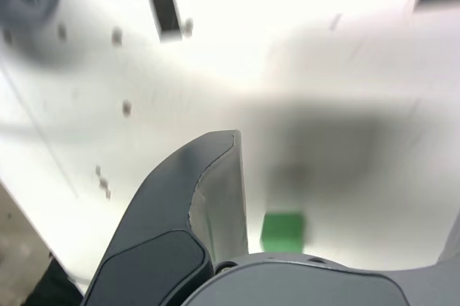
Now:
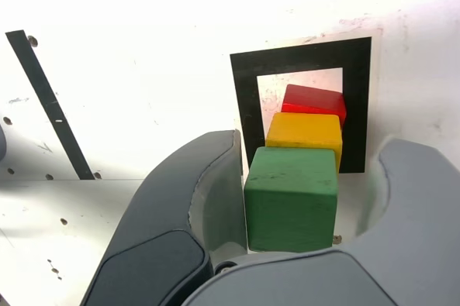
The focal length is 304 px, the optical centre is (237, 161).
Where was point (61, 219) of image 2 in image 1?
[123, 105]
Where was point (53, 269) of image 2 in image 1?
[100, 184]
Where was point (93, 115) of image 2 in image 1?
out of view
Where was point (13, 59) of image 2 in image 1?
out of view
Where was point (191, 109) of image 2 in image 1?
out of view
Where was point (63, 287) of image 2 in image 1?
[110, 207]
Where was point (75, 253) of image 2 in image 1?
[133, 158]
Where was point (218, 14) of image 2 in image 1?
out of view
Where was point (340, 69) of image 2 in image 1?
out of view
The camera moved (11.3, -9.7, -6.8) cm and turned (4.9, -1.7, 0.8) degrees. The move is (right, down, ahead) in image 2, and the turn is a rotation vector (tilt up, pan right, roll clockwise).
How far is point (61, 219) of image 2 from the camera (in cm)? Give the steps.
Same point in image 1: (123, 105)
Lens distortion: small
Without the rotation = (123, 105) rotated by (-4.9, 1.7, -0.8) degrees = (134, 133)
Shift in y = 133 - 219 = -86 px
Pixels from centre = 133 - 161 = -28 px
Depth = (focal length * move down - pixels from centre * move ahead) / shift = (304 * (-9.7) - (-28) * (-6.8)) / (-86) = (-2948.8 - 190.4) / (-86) = -3139.2 / (-86) = 36.5 cm
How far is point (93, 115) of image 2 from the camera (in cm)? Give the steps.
Same point in image 1: out of view, so can't triangulate
Estimated depth ≈ 27.9 cm
